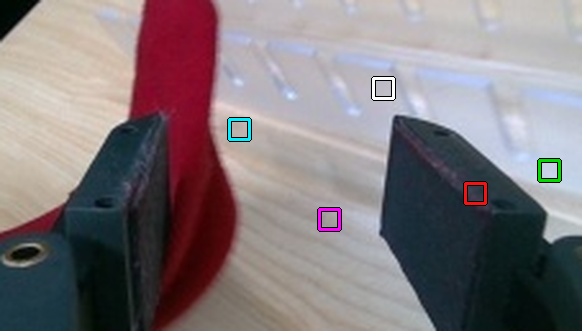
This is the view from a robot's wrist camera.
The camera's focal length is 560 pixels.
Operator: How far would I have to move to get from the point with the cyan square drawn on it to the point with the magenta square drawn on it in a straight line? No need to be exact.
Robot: about 90 millimeters
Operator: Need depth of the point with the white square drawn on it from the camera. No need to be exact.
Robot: about 234 millimeters
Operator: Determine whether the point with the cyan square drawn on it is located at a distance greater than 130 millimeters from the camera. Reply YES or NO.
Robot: YES
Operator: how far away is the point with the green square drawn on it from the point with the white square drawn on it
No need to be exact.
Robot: about 70 millimeters
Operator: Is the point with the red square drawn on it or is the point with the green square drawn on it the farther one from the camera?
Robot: the point with the green square drawn on it
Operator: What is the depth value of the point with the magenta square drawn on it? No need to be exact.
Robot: about 275 millimeters
